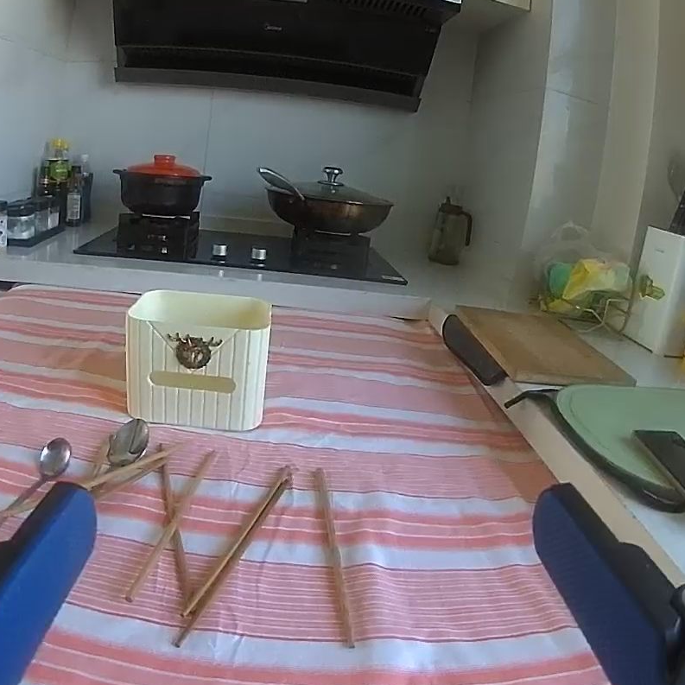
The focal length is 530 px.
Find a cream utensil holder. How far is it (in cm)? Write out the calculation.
Position in the image: (193, 351)
Edges: (126, 354), (266, 366)
Span in the image = sqrt((266 - 126)**2 + (366 - 354)**2) = 141 px
Real span ~ 15.7 cm
Distance = focal length * real span / span in the image = 530 * 15.7 / 141 = 59.0 cm
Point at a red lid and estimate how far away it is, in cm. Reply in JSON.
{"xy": [165, 164], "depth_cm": 123.6}
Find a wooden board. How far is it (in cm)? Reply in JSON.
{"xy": [535, 347], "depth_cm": 78.8}
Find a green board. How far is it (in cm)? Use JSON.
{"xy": [602, 417], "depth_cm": 56.5}
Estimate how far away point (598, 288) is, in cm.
95.3
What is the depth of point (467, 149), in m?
1.514
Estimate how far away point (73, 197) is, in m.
1.389
